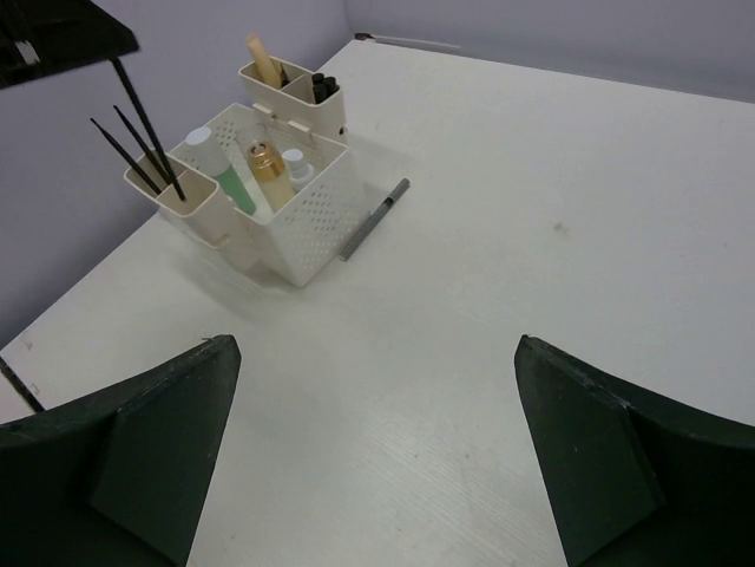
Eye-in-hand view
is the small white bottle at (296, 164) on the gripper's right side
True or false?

false

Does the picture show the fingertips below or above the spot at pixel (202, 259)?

below

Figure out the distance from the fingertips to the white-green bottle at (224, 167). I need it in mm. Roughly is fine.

429

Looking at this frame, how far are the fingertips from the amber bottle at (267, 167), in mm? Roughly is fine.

379

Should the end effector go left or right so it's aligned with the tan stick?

left

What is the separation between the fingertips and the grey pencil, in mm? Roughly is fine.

385

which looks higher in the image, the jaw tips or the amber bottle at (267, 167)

the amber bottle at (267, 167)

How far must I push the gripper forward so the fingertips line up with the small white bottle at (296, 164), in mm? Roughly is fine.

298

